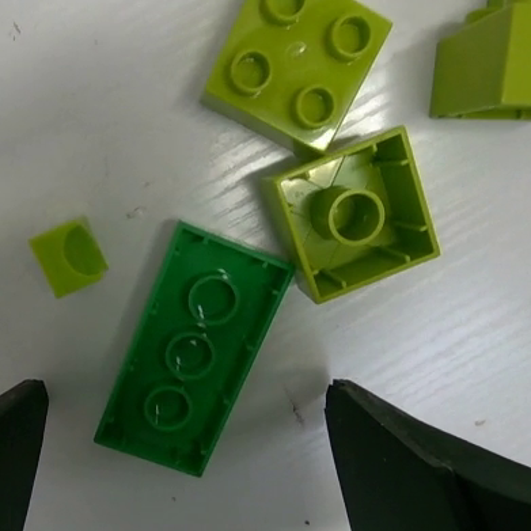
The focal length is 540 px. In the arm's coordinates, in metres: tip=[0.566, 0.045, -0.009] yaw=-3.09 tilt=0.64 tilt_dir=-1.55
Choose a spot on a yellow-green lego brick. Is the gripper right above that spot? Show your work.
Yellow-green lego brick: pixel (300, 49)
Going straight down, the gripper lands at: (184, 391)
Gap right in the image ≈ 0.025 m
Gap up in the image ≈ 0.085 m
Image right, in the arm's axes = (cos(yaw), sin(yaw)) = (cos(-3.09), sin(-3.09)) = (-0.999, -0.052)
Image up, in the arm's axes = (-sin(yaw), cos(yaw)) = (0.052, -0.999)
Move = gap right × image right + gap up × image up = 0.025 × (-0.999, -0.052) + 0.085 × (0.052, -0.999) = (-0.021, -0.086) m
Goal = tip + move = (0.566, 0.045) + (-0.021, -0.086) = (0.545, -0.041) m
Length of the move = √((-0.021)² + (-0.086)²) = 0.089 m
Lined up (within 0.02 m)? 0.089 ≥ 0.02, so no
